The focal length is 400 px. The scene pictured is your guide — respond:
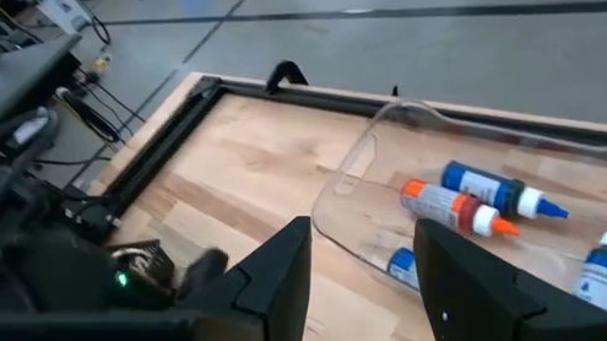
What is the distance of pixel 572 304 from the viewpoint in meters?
0.058

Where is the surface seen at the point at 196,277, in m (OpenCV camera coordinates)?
(-0.084, 0.085, 0.323)

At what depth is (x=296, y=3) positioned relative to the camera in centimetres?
305.9

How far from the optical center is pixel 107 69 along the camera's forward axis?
4083 millimetres

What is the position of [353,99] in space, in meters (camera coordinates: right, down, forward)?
(0.077, -0.107, 0.601)

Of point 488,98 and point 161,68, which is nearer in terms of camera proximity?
point 488,98

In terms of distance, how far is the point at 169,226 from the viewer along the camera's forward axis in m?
0.637

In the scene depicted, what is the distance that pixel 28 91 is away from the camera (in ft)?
3.234

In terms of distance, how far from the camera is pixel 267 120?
2.265 feet

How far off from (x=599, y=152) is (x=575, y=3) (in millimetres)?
1753

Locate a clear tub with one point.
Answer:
[516,155]

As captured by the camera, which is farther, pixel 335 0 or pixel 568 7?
pixel 335 0

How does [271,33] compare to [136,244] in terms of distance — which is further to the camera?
[271,33]

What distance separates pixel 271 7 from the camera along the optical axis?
3199 millimetres

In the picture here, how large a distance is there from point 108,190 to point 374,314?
1.854 feet

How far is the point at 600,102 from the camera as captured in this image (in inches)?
53.13

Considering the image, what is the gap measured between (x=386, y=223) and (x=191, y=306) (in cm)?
41.1

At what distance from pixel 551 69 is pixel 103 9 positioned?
5.542 meters
